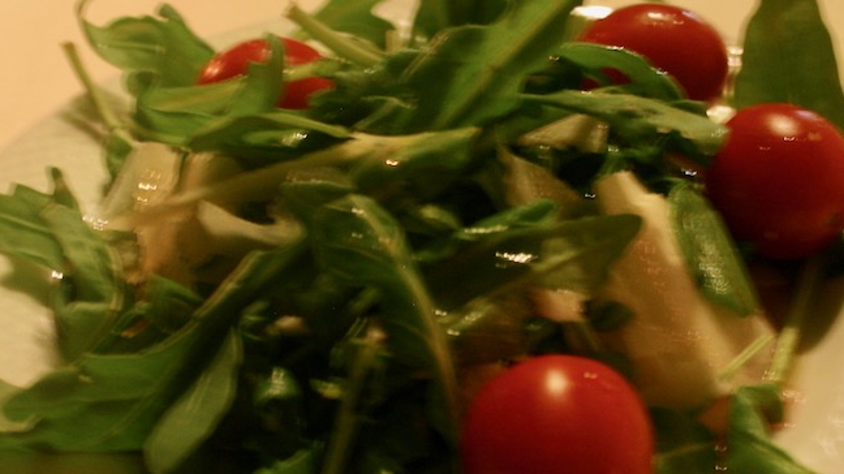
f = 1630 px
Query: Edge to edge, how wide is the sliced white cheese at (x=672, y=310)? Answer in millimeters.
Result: Best guess: 30 mm.
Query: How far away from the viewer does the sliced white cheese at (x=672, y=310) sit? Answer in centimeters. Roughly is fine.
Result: I'd estimate 33 cm.
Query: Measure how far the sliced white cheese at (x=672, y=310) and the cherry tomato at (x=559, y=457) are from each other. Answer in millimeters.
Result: roughly 55 mm
